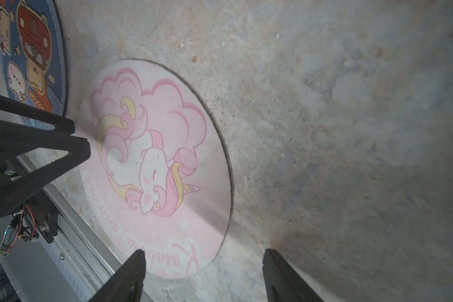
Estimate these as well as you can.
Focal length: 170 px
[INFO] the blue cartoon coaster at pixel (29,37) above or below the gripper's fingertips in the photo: above
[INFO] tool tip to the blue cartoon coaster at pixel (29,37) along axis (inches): 6.7
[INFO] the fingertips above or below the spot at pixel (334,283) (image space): above
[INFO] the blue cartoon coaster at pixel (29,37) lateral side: left
